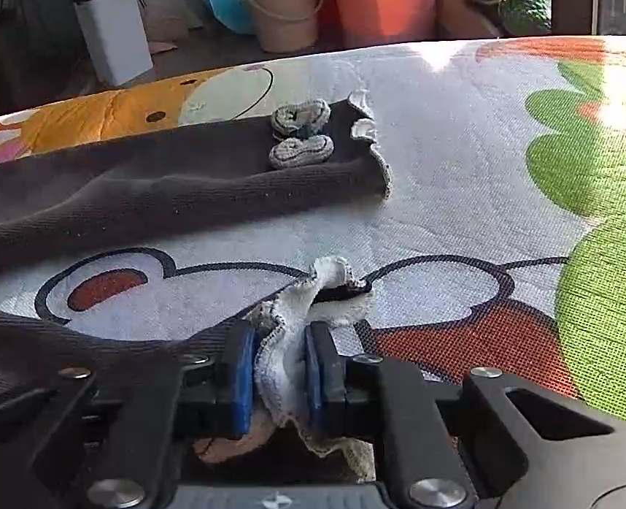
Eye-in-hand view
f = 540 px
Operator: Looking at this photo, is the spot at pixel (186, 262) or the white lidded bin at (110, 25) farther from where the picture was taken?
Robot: The white lidded bin at (110, 25)
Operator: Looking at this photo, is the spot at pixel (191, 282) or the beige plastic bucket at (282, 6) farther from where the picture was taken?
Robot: The beige plastic bucket at (282, 6)
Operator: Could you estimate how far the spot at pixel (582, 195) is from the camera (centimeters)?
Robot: 23.7 centimeters
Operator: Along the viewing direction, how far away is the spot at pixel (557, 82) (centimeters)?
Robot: 31.1 centimeters
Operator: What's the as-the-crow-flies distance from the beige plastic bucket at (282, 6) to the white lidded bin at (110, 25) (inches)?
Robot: 23.6 inches
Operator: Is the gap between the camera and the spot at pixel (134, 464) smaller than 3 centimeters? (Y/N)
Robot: N
